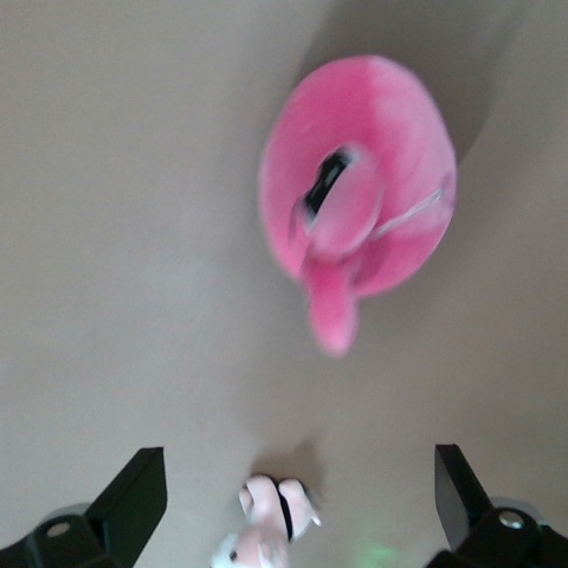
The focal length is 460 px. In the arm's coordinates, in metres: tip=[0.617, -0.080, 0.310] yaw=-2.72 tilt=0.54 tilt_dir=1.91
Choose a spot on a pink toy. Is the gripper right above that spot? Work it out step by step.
Pink toy: at (357, 168)
Where the gripper would land: (320, 251)
Error right in the picture ≈ 0.021 m
Error up in the picture ≈ 0.043 m
Picture right, in the arm's axes = (cos(yaw), sin(yaw)) = (cos(-2.72), sin(-2.72)) = (-0.912, -0.409)
Picture up, in the arm's axes = (-sin(yaw), cos(yaw)) = (0.409, -0.912)
Move = error right * picture right + error up * picture up = 0.021 * (-0.912, -0.409) + 0.043 * (0.409, -0.912) = (-0.002, -0.048) m
Goal = tip + move = (0.617, -0.080) + (-0.002, -0.048) = (0.615, -0.128) m
Distance to move = sqrt((-0.002)^2 + (-0.048)^2) = 0.048 m
Lined up (within 0.02 m)? 0.048 >= 0.02, so no
